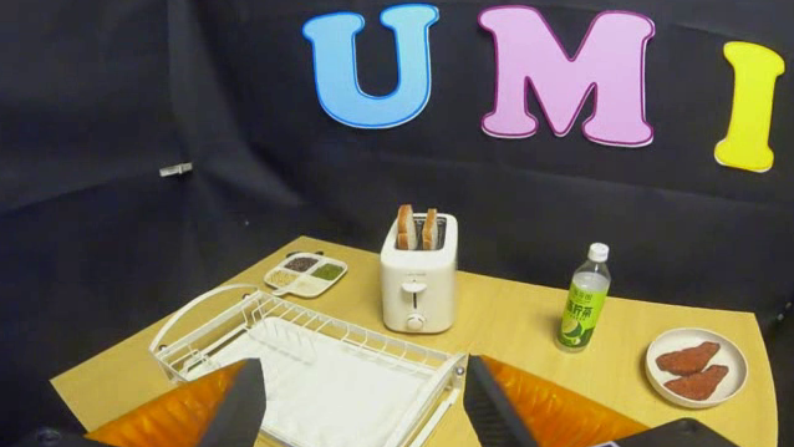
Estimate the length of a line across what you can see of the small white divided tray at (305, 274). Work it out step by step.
True size ≈ 17.4 cm
Opposite edges: (264, 275), (344, 275)
Size in pixels = 344 − 264 = 80 px
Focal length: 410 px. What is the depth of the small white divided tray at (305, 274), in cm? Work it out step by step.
Depth = focal length × true size ÷ size in pixels = 410 × 17.4 ÷ 80 = 89.2 cm
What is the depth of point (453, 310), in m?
0.669
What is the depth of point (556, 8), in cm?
62.3
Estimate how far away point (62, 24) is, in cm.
71.3
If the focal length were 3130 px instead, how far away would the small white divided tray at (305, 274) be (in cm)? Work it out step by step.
Depth = focal length × true size ÷ size in pixels = 3130 × 17.4 ÷ 80 = 680.8 cm
